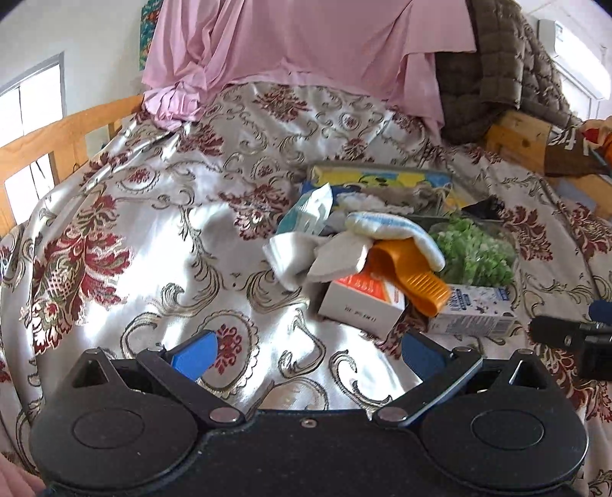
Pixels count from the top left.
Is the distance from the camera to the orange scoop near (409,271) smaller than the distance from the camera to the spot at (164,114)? Yes
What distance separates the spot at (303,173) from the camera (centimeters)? The camera is separated from the spot at (303,173) by 60.4 centimeters.
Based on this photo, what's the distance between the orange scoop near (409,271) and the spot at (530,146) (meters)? The distance from the orange scoop near (409,271) to the spot at (530,146) is 0.656 meters.
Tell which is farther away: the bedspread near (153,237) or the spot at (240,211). Of the bedspread near (153,237) and the spot at (240,211), the one farther from the camera is the spot at (240,211).
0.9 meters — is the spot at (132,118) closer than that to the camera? Yes
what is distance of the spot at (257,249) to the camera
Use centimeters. The depth of the spot at (257,249) is 36.9 centimeters.
